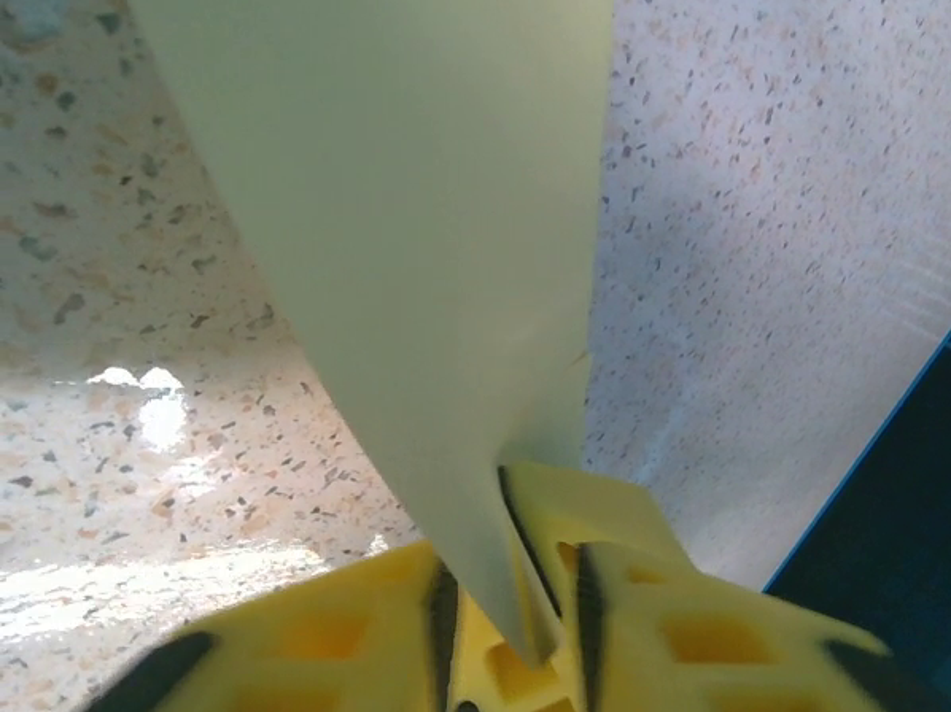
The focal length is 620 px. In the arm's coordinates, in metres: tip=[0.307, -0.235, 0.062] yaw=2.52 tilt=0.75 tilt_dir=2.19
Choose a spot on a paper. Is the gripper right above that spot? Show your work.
Paper: pixel (393, 116)
Where the gripper would land: (496, 547)
Gap right in the image ≈ 0.016 m (measured parallel to the ground, though from here the point appears left of the landing spot)
Gap up in the image ≈ 0.052 m
Image right, in the arm's axes = (cos(yaw), sin(yaw)) = (cos(2.52), sin(2.52)) = (-0.813, 0.582)
Image up, in the arm's axes = (-sin(yaw), cos(yaw)) = (-0.582, -0.813)
Move = gap right × image right + gap up × image up = 0.016 × (-0.813, 0.582) + 0.052 × (-0.582, -0.813) = (-0.043, -0.033) m
New position = tip + move = (0.307, -0.235) + (-0.043, -0.033) = (0.264, -0.268) m
Distance to move = √((-0.043)² + (-0.033)²) = 0.054 m
Lined up (within 0.02 m)? 0.054 ≥ 0.02, so no
